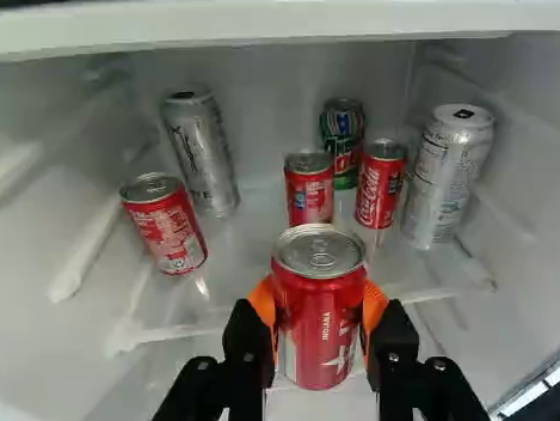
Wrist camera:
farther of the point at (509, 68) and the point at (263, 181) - the point at (263, 181)
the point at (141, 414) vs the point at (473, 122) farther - the point at (141, 414)
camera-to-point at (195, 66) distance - 40.2 cm
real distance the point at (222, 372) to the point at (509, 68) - 32.7 cm
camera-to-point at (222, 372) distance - 12.2 cm
